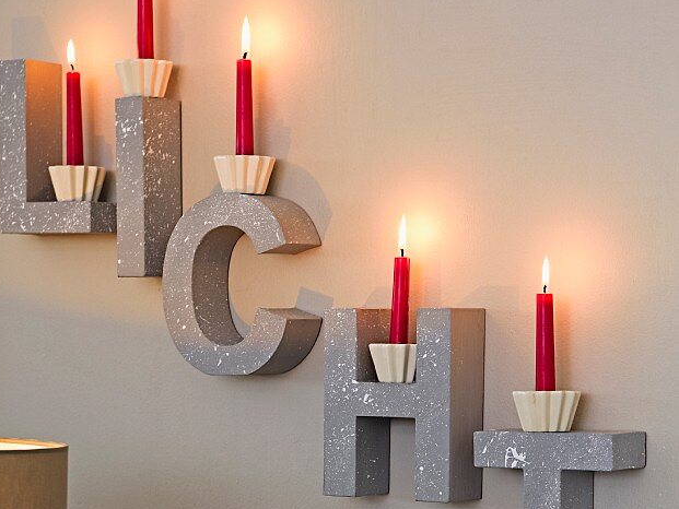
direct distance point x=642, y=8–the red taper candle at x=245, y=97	0.34 metres
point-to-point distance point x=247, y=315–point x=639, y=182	0.38 metres
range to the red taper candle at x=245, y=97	1.87 metres
